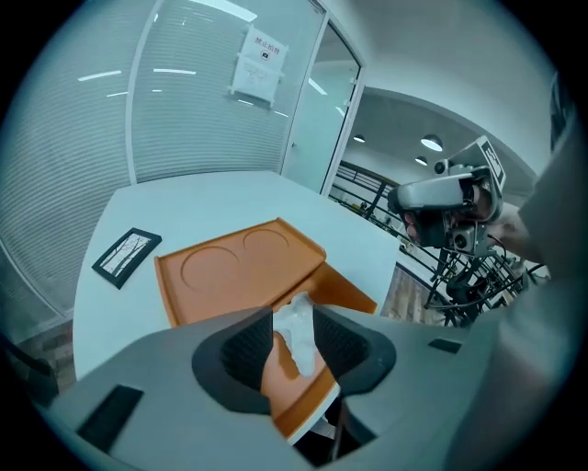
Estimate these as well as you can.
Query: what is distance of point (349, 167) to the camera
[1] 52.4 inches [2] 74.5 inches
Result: 2
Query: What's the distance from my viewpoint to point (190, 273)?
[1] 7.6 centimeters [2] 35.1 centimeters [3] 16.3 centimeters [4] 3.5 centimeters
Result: 3
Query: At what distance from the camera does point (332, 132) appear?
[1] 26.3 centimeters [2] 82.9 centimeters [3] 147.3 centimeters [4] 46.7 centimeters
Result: 3
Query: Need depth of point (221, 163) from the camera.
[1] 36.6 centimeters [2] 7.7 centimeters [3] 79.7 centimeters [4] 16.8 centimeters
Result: 3
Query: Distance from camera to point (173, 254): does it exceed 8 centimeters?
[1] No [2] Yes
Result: 2
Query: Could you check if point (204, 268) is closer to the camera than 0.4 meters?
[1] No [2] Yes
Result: 2
